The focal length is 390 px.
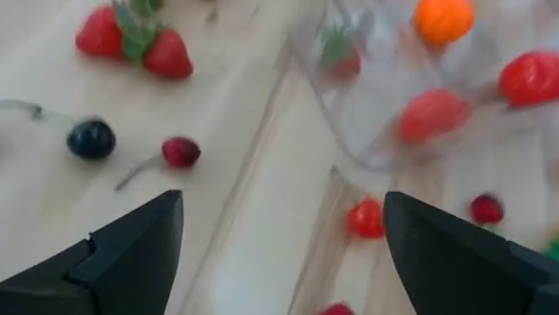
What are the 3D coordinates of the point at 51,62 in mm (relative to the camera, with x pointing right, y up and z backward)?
(-141, 59, -226)

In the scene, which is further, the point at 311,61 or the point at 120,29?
the point at 311,61

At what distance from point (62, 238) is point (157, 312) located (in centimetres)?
13.4

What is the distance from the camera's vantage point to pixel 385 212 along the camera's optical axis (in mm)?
110

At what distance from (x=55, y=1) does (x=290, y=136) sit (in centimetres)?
18.2

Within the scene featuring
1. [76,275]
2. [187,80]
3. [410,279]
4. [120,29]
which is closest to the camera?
[76,275]

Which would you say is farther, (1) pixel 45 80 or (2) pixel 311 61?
(2) pixel 311 61

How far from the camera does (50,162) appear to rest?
0.666ft

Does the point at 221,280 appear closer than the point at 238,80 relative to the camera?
Yes

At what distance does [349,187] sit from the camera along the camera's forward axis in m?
0.25

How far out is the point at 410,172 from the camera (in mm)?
272

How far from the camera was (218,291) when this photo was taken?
8.05 inches

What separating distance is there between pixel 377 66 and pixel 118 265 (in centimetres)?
27.5

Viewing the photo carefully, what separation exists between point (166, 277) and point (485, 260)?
6.7cm

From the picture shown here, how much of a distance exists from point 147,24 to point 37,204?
0.12 m

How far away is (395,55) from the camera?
31.5cm

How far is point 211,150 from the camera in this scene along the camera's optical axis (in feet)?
0.77

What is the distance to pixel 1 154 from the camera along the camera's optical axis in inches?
7.75

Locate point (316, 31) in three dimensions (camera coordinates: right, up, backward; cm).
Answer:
(2.8, 9.9, -30.1)

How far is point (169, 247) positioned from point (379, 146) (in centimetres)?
20.7

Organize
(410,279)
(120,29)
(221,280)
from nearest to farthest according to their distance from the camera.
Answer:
(410,279)
(221,280)
(120,29)

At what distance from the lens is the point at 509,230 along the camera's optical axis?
0.905ft

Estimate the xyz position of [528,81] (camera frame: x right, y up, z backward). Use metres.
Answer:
(0.202, 0.062, -0.326)
